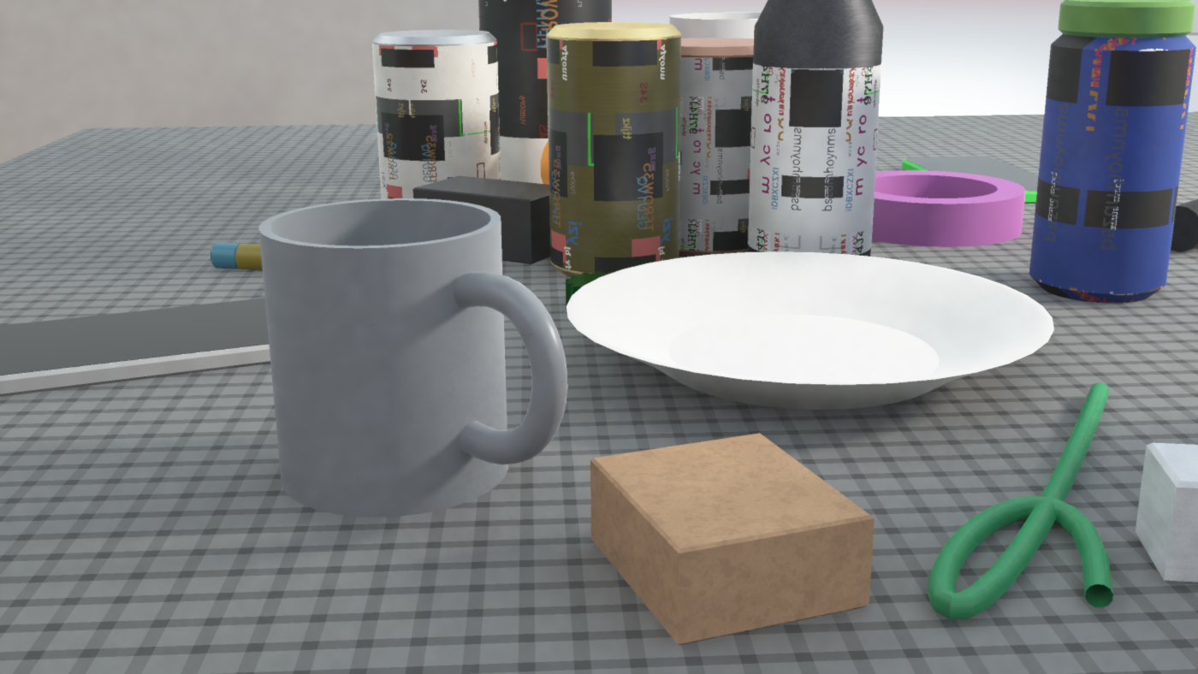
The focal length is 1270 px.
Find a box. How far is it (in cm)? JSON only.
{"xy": [729, 536], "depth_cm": 30.2}
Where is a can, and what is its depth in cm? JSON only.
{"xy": [613, 144], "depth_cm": 60.8}
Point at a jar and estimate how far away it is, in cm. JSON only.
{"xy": [1112, 148], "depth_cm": 56.3}
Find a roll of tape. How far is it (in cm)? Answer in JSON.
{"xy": [945, 215], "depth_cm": 69.4}
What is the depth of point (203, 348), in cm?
50.5
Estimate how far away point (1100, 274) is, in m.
0.579
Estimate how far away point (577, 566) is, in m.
0.343
